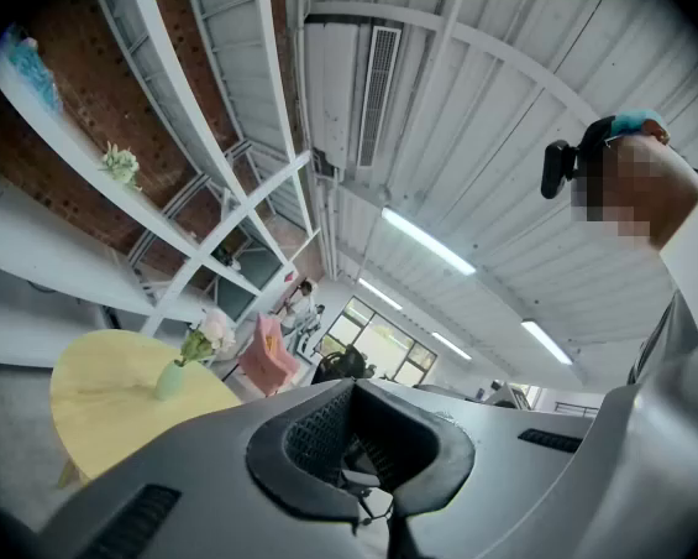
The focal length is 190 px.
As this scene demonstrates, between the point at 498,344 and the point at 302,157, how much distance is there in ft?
14.618

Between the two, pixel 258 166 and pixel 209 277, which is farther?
pixel 209 277

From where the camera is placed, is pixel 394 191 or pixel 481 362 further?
pixel 481 362

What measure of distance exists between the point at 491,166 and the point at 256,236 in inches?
91.43

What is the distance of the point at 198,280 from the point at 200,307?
511mm

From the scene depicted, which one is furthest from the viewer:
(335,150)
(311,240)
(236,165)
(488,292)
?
(311,240)

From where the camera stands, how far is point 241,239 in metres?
1.943

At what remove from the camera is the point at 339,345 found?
5268 mm

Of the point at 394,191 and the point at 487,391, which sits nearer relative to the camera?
the point at 394,191

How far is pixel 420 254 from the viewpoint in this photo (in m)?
2.753

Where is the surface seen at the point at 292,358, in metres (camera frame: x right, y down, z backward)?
(-0.688, 0.946, -2.092)

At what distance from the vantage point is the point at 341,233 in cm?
380.3

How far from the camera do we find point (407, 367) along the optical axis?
5.060m

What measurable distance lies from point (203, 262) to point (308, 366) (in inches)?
171.29

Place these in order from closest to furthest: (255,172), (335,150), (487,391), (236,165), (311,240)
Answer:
1. (236,165)
2. (255,172)
3. (335,150)
4. (311,240)
5. (487,391)

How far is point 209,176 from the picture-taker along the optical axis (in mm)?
1068

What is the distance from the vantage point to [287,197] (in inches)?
64.44

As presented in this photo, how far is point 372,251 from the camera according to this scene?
3657 mm

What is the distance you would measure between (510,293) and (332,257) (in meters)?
3.356

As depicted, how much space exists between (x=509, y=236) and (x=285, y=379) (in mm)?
2651

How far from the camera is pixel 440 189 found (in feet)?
5.601

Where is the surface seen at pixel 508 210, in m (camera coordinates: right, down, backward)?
(1.457, -0.645, -1.362)

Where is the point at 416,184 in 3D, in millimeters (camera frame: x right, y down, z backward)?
(726, -1021, -1836)
